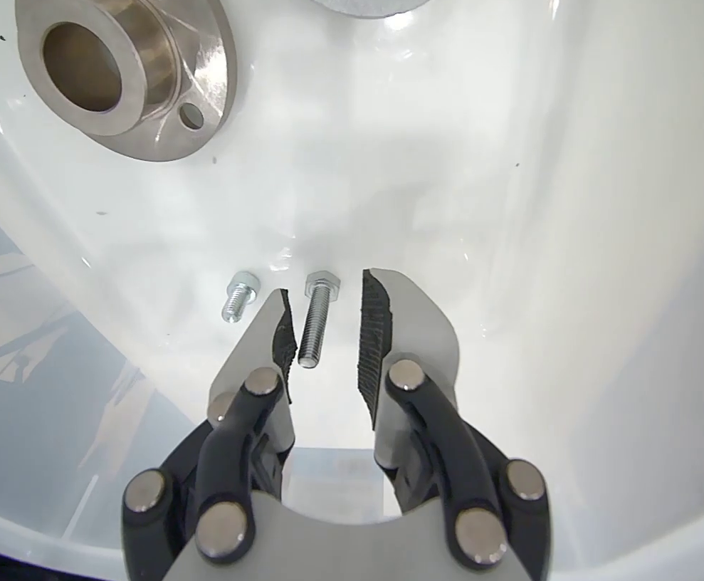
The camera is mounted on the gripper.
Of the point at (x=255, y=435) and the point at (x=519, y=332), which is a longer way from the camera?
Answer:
the point at (x=519, y=332)
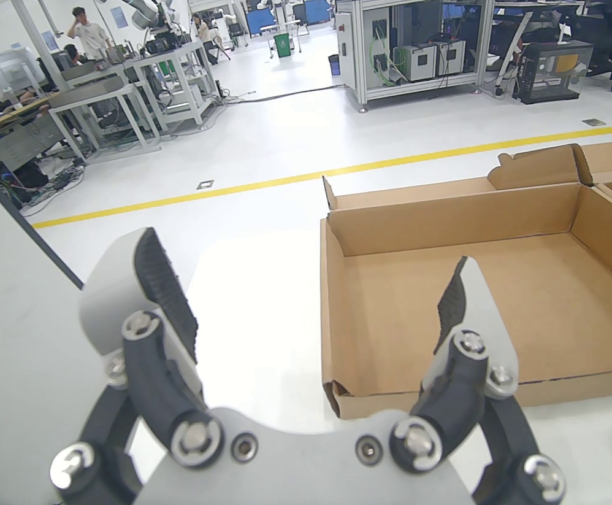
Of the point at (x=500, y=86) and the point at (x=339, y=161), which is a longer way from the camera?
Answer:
the point at (x=500, y=86)
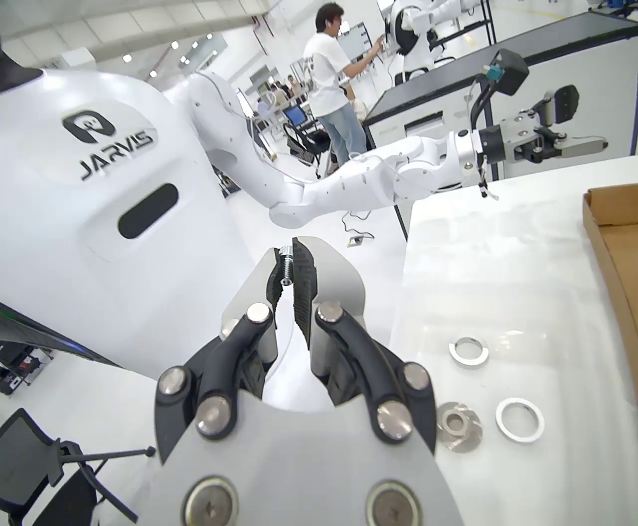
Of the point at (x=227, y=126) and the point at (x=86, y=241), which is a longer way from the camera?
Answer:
the point at (x=227, y=126)
